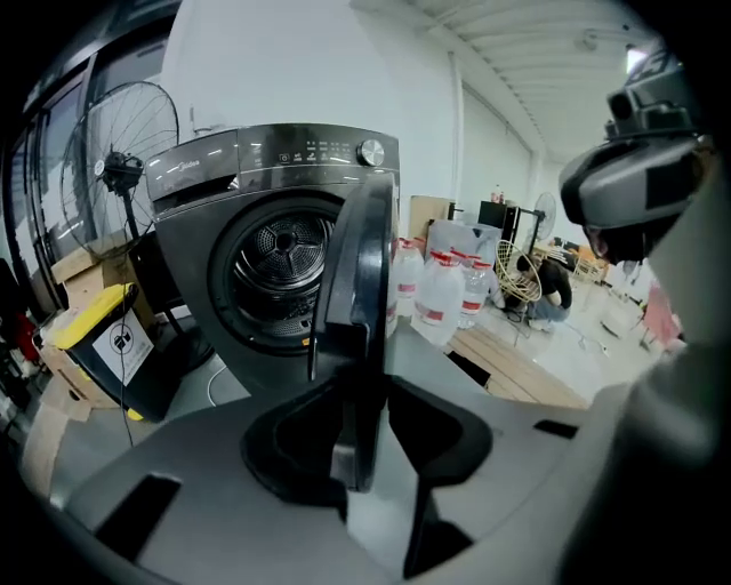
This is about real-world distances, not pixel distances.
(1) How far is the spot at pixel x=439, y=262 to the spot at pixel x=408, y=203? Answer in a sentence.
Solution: Measured in 3D, the distance from the spot at pixel x=439, y=262 to the spot at pixel x=408, y=203 is 0.81 m.
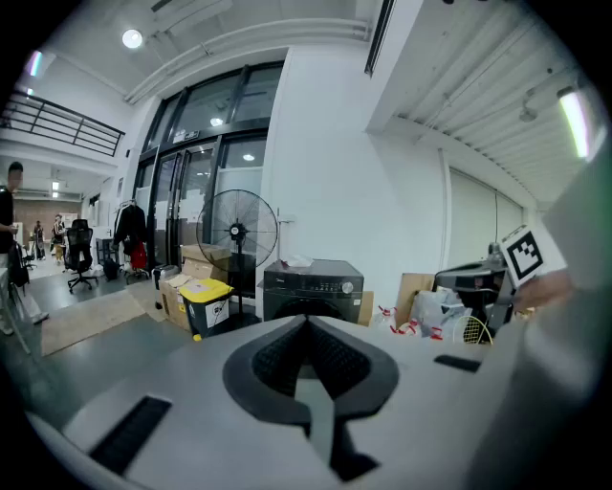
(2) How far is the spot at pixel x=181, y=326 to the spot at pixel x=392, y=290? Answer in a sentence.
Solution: Measured in 3D, the distance from the spot at pixel x=181, y=326 to the spot at pixel x=392, y=290 is 2.43 m.
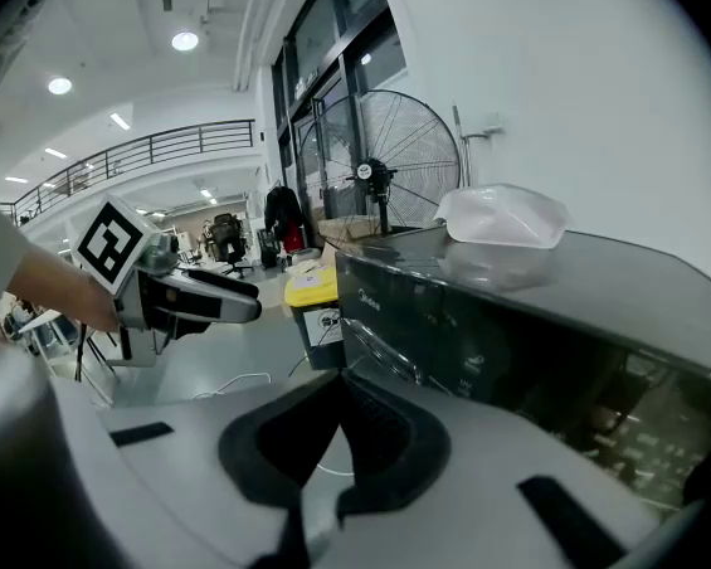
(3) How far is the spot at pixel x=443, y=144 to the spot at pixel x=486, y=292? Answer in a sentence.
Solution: Measured in 3D, the distance from the spot at pixel x=443, y=144 to the spot at pixel x=486, y=292 is 0.92 m.
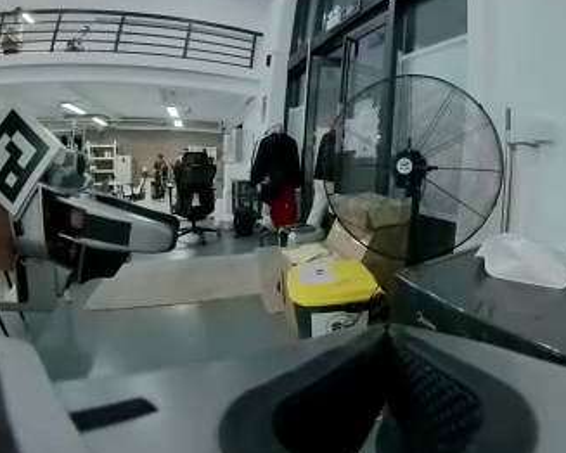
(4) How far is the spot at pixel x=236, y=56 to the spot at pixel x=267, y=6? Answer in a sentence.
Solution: Measured in 3D, the distance from the spot at pixel x=236, y=56 to the spot at pixel x=267, y=6 is 1.34 m.
